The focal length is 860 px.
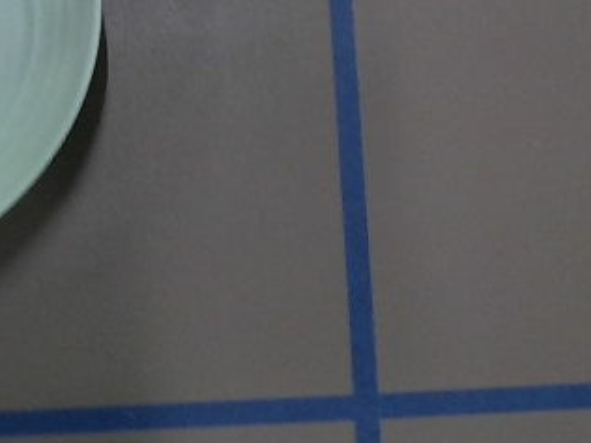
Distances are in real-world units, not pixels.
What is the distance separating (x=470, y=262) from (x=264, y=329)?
8.8cm

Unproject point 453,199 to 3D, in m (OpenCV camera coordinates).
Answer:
(0.064, -0.010, 0.365)

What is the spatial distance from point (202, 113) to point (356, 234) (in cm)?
8.0

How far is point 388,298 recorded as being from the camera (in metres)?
0.359

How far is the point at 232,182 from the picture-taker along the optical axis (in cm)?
35.3

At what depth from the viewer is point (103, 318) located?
0.343m

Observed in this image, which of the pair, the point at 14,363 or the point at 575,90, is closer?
the point at 14,363

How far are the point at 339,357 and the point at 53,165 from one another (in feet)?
0.454

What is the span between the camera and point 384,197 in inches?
14.21

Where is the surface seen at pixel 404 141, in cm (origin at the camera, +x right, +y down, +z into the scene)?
(4.5, -3.4, 36.3)

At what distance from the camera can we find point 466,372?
361mm

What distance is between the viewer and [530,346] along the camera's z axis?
1.197 feet

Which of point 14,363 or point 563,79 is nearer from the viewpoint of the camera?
point 14,363

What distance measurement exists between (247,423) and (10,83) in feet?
0.541

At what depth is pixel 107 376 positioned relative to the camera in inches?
13.48

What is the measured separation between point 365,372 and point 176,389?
7.5 cm

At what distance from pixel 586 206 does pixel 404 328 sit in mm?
91

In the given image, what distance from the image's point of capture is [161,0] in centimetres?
35.2

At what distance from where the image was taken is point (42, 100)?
0.333 meters

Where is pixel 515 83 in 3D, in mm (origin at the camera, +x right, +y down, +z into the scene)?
(91, -58, 371)
